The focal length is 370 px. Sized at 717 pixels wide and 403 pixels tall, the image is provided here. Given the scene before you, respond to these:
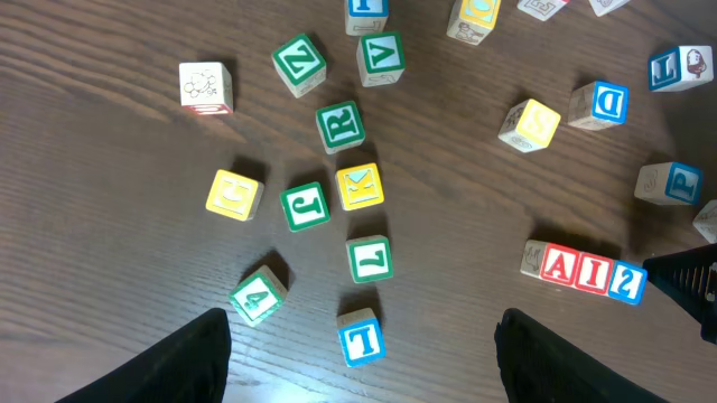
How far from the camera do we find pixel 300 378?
291 millimetres

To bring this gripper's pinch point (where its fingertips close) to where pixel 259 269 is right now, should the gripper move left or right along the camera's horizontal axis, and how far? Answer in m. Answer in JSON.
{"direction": "left", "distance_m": 0.080}

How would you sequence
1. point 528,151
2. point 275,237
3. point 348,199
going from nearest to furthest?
point 348,199
point 275,237
point 528,151

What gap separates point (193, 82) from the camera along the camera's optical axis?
256mm

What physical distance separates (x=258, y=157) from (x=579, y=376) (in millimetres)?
265

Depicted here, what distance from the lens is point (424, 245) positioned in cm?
30.4

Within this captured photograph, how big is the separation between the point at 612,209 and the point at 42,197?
469 millimetres

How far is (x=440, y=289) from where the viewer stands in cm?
30.5

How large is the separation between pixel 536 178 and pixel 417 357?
7.24 inches

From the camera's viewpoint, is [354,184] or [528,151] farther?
[528,151]

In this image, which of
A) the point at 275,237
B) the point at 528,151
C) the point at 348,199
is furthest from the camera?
the point at 528,151

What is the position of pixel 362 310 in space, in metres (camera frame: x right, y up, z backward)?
(0.001, -0.087, -0.292)

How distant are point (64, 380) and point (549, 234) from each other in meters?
0.41

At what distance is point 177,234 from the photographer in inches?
11.12

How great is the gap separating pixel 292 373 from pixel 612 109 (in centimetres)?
33.4

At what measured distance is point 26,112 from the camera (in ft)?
0.89

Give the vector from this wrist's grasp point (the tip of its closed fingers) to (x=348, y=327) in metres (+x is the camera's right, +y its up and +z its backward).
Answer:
(-0.008, -0.059, -0.172)

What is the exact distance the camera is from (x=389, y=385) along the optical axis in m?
0.30

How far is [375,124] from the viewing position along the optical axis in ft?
0.99

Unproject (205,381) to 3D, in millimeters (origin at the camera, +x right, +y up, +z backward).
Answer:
(-37, -42, -85)

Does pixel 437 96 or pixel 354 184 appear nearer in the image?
pixel 354 184

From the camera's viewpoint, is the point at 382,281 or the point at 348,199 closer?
the point at 348,199

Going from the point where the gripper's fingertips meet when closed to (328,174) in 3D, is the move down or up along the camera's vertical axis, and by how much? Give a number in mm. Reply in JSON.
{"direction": "up", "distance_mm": 56}

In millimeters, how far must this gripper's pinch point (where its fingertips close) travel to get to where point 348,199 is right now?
176

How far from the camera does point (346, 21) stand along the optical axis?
0.29 meters

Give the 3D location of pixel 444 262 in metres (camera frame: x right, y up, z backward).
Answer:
(0.070, -0.051, -0.305)

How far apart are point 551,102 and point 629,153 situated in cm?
8.7
